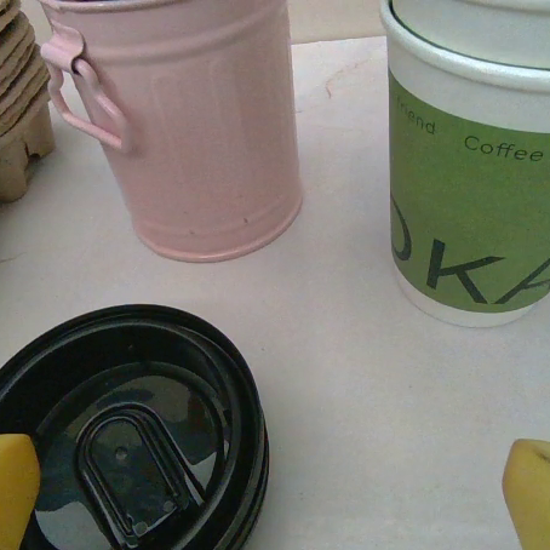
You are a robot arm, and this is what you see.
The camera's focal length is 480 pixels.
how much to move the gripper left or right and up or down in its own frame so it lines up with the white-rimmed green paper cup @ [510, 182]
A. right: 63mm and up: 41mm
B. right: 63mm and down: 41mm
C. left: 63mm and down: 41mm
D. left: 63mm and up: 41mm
A
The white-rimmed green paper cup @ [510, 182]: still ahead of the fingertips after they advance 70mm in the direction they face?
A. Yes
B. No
B
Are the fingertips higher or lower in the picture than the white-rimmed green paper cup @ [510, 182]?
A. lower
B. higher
A
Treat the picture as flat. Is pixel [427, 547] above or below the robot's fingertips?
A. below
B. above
A
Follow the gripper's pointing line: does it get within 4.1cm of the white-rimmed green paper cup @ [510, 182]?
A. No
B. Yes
A
